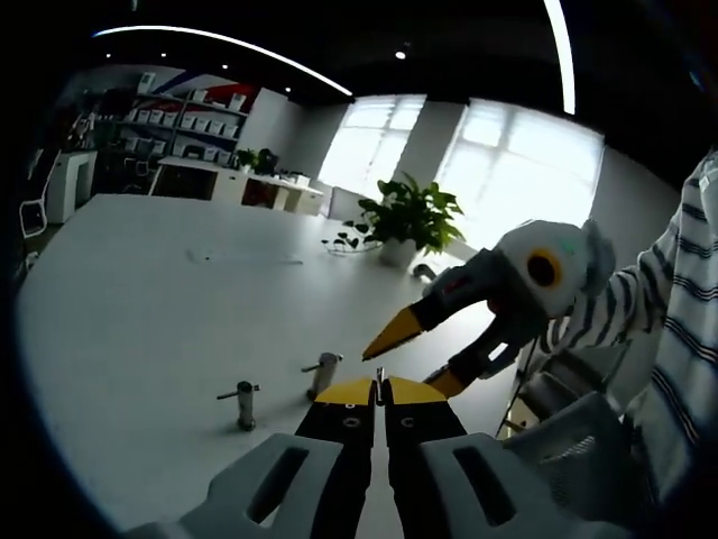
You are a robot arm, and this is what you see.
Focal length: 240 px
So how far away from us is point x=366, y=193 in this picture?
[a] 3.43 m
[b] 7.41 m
[a] 3.43 m
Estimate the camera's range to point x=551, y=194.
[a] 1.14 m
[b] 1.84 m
[b] 1.84 m
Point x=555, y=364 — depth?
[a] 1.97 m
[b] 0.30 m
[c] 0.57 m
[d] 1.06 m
[d] 1.06 m
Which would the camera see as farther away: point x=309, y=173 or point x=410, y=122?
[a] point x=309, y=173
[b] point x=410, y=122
[a] point x=309, y=173
